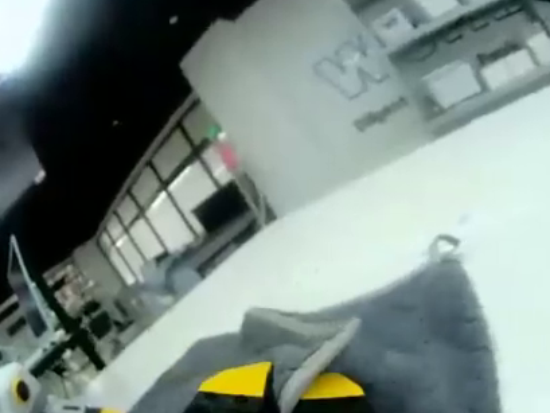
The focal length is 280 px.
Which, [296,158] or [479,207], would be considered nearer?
[479,207]

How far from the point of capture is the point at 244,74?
104.40 inches

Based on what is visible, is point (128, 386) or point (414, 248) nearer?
point (414, 248)

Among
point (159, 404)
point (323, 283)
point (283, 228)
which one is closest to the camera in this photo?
point (159, 404)

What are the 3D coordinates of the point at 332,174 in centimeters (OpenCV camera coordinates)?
(54.7, -31.1, 267.7)

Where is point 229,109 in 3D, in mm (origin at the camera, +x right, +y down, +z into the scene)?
(-471, -1017, 2852)

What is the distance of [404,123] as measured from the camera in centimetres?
223.1

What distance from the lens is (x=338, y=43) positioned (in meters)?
2.229

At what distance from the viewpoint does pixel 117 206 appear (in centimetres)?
524.5

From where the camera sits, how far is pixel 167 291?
233.8 centimetres

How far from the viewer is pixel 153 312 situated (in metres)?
2.611

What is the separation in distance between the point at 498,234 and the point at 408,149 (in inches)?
93.15

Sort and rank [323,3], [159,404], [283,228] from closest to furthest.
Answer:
[159,404] < [283,228] < [323,3]

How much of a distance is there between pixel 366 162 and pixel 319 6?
1.554 meters

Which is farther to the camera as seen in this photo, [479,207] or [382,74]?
[382,74]

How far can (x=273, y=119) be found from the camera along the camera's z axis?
8.877 feet

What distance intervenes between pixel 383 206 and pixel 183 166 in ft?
13.522

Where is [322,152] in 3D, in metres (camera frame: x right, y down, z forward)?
(0.440, -0.509, 2.643)

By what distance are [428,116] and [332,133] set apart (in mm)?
902

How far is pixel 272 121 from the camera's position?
8.912ft

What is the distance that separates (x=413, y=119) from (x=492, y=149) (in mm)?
2074

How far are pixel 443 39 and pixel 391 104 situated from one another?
78.1cm

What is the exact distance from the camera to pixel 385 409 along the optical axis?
0.360 feet
